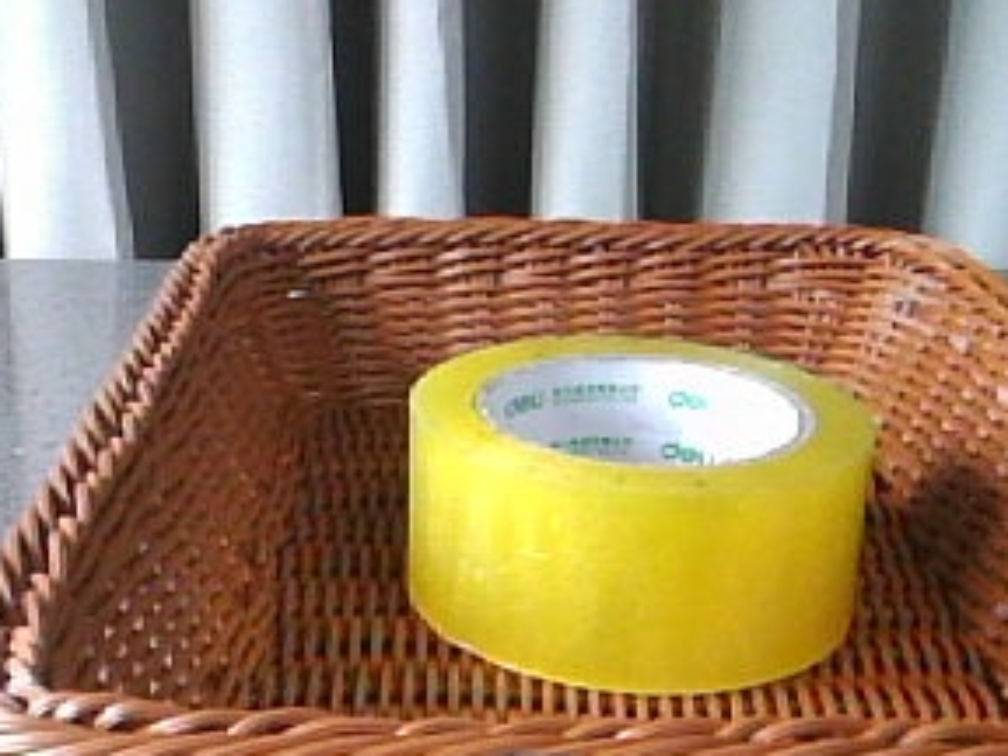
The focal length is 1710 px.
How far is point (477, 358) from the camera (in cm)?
44.0
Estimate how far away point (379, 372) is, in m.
0.55
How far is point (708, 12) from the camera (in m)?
0.76
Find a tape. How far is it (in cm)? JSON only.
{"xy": [635, 505], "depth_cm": 35.8}
